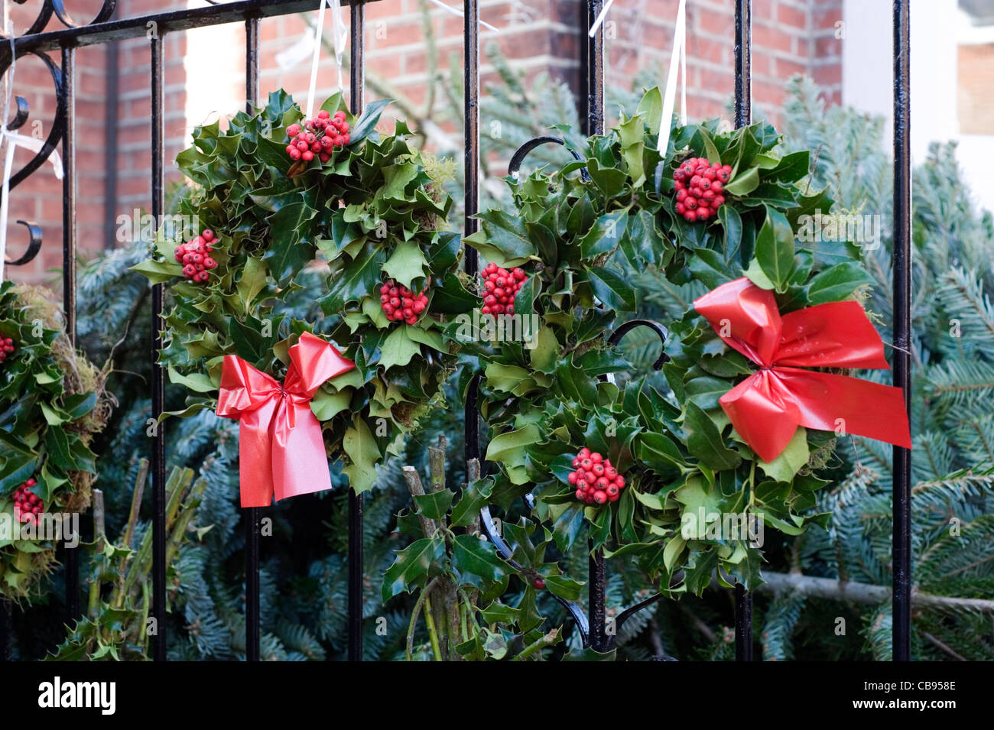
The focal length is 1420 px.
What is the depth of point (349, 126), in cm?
137.0
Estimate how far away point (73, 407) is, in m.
1.575
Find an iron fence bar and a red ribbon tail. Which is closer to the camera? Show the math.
Iron fence bar: pixel (252, 510), depth: about 148.3 cm
Red ribbon tail: pixel (848, 405), depth: about 117.2 cm
Compare the depths: 117.2 < 148.3
Closer: red ribbon tail
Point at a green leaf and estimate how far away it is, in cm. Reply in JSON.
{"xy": [775, 248], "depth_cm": 116.4}
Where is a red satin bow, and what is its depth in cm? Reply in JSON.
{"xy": [795, 385], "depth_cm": 118.1}
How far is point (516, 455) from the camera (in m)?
1.292
